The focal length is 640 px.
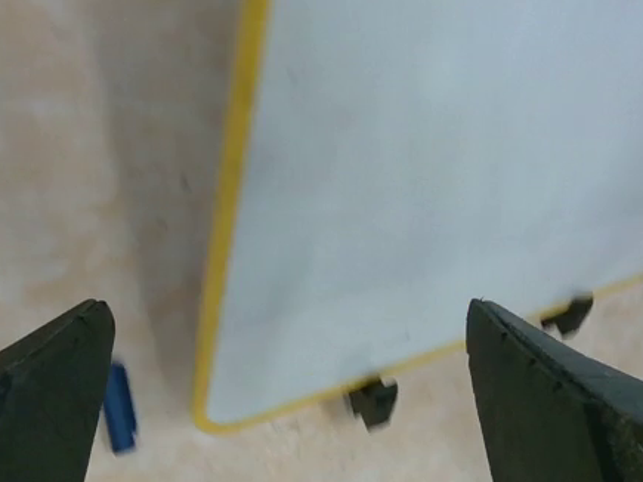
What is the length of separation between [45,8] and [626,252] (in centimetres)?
35.1

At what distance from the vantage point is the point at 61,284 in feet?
0.940

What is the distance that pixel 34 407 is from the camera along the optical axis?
0.334 ft

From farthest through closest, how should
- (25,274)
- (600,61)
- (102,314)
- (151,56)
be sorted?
(151,56)
(25,274)
(600,61)
(102,314)

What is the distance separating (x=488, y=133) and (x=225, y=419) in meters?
0.161

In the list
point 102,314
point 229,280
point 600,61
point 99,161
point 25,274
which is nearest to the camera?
point 102,314

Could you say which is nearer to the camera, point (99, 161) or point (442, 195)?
point (442, 195)

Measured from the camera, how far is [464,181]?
0.248m

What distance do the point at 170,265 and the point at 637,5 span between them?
224 millimetres

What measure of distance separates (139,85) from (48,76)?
0.044 m

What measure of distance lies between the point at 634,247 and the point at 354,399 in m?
0.199

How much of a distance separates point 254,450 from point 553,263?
7.29 inches

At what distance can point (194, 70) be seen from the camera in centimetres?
33.7

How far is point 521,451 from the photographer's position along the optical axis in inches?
4.60

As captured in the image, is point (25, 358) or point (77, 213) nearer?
point (25, 358)

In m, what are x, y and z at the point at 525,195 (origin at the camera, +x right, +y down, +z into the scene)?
(0.088, -0.020, 0.281)

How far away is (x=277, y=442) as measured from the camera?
0.319m

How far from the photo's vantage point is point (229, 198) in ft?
0.614

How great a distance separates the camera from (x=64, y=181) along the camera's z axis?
0.970ft

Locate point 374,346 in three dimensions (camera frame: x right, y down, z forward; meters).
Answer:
(0.025, 0.050, 0.307)

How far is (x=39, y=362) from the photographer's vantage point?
107 mm

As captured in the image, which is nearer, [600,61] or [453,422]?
[600,61]

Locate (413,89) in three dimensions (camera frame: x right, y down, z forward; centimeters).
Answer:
(2.8, -4.6, 19.6)
